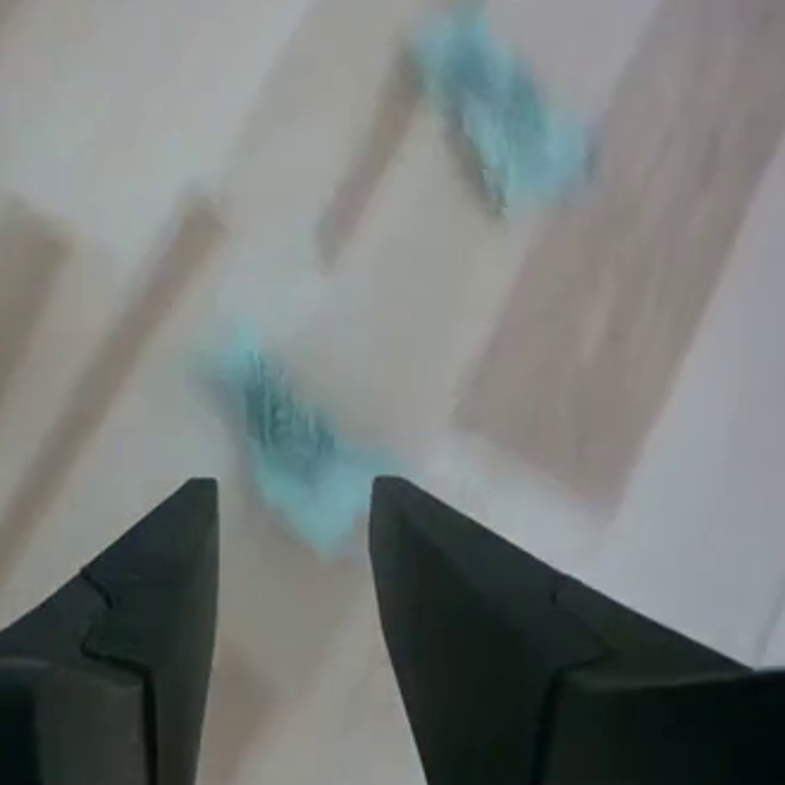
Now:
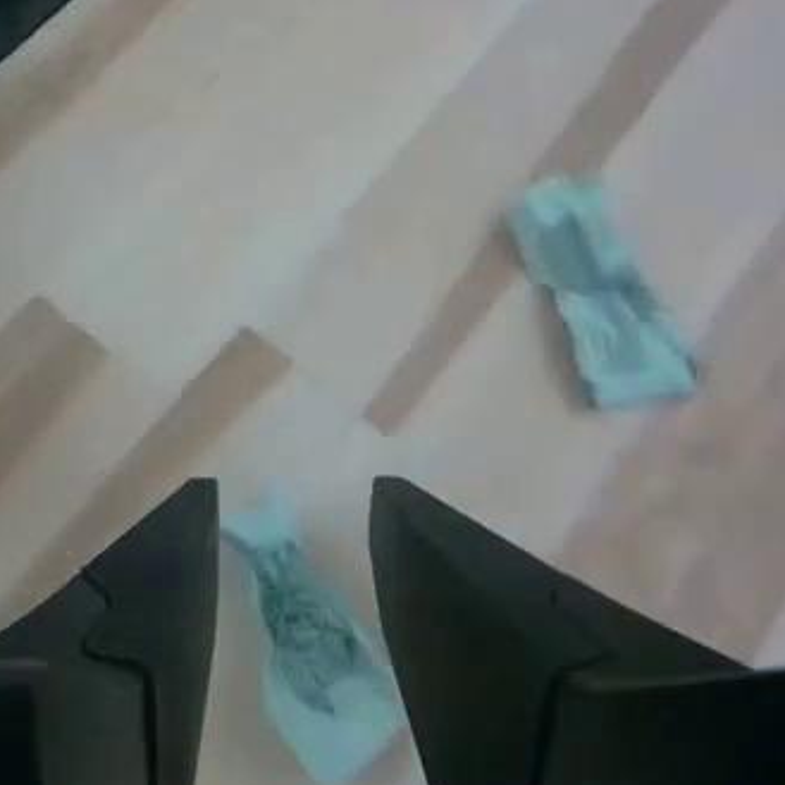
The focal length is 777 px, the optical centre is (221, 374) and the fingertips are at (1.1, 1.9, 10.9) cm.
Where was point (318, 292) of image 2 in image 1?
[252, 150]
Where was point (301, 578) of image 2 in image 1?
[274, 389]
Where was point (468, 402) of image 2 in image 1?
[395, 226]
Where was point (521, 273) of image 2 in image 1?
[426, 100]
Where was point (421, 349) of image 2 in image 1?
[348, 187]
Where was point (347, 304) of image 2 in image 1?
[278, 156]
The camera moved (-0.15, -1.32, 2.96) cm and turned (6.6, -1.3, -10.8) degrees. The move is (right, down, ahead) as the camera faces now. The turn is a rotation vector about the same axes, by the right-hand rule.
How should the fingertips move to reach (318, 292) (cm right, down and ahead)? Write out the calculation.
Match in image 1: (252, 150)
Lens distortion: small
Without the rotation = (252, 150) rotated by (-6.6, 1.3, 10.8) degrees = (301, 255)
Shift in y = 255 - 292 = -37 px
Pixels from centre = 255 - 374 = -119 px
Depth = (focal length × move down - pixels from centre × move ahead) / shift = (777 × (-1.32) - (-119) × 2.96) / (-37) = (-1025.64 - (-352.24)) / (-37) = -673.4 / (-37) = 18.2 cm
Right of the camera = (x - centre x) × depth / focal length = (318 - 221) × 18.2 / 777 = 2.3 cm
Down from the camera = (y - centre y) × depth / focal length = (292 - 374) × 18.2 / 777 = -1.9 cm
Offset = (right, down, depth) - fingertips = (2.3, -1.9, 18.2) - (1.1, 1.9, 10.9) = (1.2, -3.8, 7.3) cm
Would closing now pinch that exact spot? no
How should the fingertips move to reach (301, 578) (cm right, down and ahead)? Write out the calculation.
Match in image 1: (274, 389)
Lens distortion: small
Without the rotation = (274, 389) rotated by (-6.6, 1.3, 10.8) degrees = (280, 490)
Shift in y = 490 - 578 = -88 px
Pixels from centre = 490 - 374 = 116 px
Depth = (focal length × move down - pixels from centre × move ahead) / shift = (777 × (-1.32) - 116 × 2.96) / (-88) = (-1025.64 - 343.36) / (-88) = -1369 / (-88) = 15.6 cm
Right of the camera = (x - centre x) × depth / focal length = (301 - 221) × 15.6 / 777 = 1.6 cm
Down from the camera = (y - centre y) × depth / focal length = (578 - 374) × 15.6 / 777 = 4.1 cm
Offset = (right, down, depth) - fingertips = (1.6, 4.1, 15.6) - (1.1, 1.9, 10.9) = (0.5, 2.2, 4.7) cm
Would closing now pinch that exact spot? no
